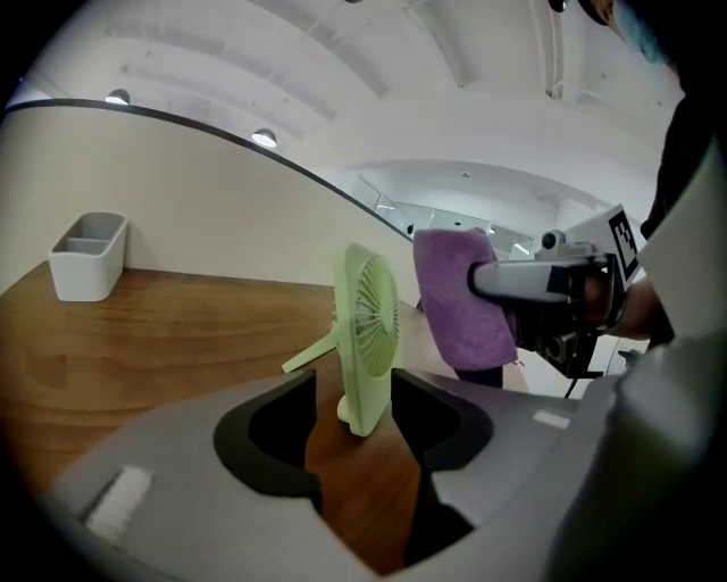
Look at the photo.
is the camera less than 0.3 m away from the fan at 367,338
Yes.
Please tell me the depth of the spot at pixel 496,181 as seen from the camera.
2.046 m.
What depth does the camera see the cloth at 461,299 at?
0.111 m.
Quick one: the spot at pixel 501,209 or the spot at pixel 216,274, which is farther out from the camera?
The spot at pixel 501,209.
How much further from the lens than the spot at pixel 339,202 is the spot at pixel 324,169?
2.706 m.
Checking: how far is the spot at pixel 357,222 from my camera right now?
0.497 m.
